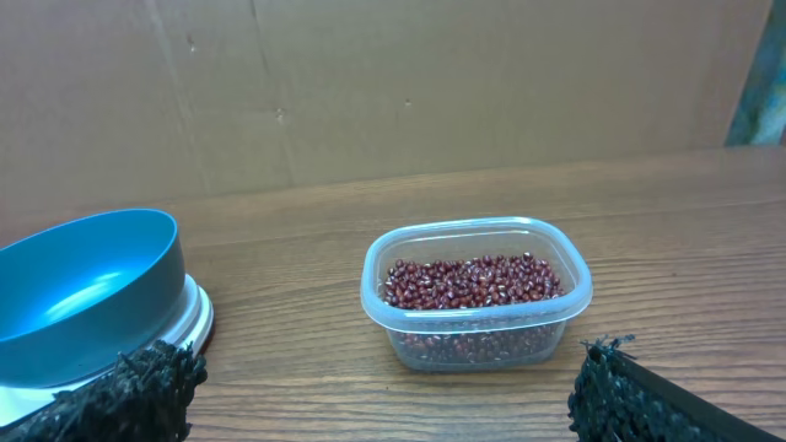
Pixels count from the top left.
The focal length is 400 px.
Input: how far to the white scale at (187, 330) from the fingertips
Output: roughly 295 millimeters
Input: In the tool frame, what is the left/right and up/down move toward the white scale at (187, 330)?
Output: 170 millimeters to the left and 151 millimeters down
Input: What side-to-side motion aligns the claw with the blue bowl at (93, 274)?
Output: 279 millimeters to the left
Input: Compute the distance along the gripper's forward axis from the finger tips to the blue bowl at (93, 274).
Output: roughly 242 millimeters
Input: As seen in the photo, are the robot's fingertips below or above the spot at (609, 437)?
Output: above
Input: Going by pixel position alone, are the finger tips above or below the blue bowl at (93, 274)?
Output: below
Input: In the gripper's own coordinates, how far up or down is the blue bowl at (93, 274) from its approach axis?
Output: 130 millimeters down
